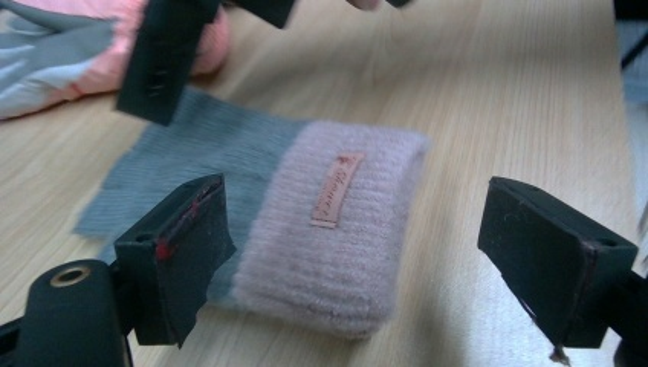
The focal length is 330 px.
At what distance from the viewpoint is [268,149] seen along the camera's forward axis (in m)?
0.169

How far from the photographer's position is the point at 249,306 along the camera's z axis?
12.6 centimetres

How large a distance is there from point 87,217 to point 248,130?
0.092m

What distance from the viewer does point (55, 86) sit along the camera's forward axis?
0.225 meters

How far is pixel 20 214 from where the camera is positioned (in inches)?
7.30

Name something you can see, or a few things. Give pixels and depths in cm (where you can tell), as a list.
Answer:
- fuzzy ribbed knit glove (329, 230): 13.1 cm
- small smooth label (336, 188)

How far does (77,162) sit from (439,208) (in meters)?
0.214

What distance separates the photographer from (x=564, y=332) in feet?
0.224

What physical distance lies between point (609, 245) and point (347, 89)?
16.3cm

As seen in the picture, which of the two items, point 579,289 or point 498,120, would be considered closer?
point 579,289

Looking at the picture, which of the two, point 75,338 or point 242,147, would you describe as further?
point 242,147

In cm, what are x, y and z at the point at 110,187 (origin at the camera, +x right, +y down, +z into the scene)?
(-11.1, 0.2, 17.1)

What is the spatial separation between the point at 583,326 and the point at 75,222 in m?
0.214

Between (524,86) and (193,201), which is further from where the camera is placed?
(524,86)

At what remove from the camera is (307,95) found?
207mm

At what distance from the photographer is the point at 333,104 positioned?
0.198 metres

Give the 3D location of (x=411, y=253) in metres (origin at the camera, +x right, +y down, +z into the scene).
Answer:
(0.036, 0.028, 0.136)

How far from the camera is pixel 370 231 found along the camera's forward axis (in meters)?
0.128
